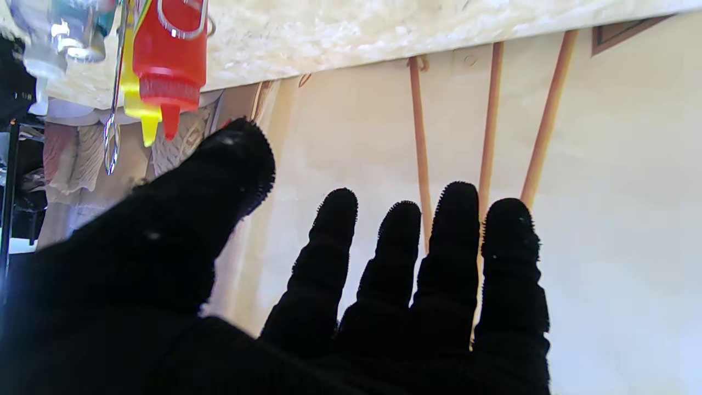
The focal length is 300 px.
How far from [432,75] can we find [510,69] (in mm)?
89

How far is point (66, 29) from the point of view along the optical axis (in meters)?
0.193

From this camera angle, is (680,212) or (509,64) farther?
(509,64)

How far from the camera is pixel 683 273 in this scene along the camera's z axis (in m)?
0.250

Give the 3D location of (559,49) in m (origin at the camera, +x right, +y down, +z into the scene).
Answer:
(0.228, -0.165, 0.318)

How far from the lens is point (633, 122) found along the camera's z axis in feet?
0.918

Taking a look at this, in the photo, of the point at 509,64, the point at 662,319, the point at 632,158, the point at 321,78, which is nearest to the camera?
the point at 662,319

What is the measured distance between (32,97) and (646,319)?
1.908 ft

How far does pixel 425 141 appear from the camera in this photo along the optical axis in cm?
37.6

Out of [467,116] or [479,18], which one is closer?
[479,18]

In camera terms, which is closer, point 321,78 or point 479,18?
point 479,18

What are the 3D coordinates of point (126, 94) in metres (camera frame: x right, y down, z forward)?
(-0.184, -0.090, 0.248)

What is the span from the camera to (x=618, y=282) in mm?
270

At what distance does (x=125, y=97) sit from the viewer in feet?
0.817

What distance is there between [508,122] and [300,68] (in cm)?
29.3

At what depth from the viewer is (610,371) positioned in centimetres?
26.1

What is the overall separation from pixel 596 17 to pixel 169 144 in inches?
27.05

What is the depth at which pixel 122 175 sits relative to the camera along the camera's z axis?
664 millimetres

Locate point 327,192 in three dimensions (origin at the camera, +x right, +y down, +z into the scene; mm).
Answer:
(-29, -15, 426)

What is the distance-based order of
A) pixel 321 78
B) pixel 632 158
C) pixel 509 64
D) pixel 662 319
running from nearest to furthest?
pixel 662 319, pixel 632 158, pixel 509 64, pixel 321 78

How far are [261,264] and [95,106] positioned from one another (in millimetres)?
679

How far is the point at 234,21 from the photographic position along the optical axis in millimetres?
339

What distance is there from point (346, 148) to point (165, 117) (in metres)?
0.245
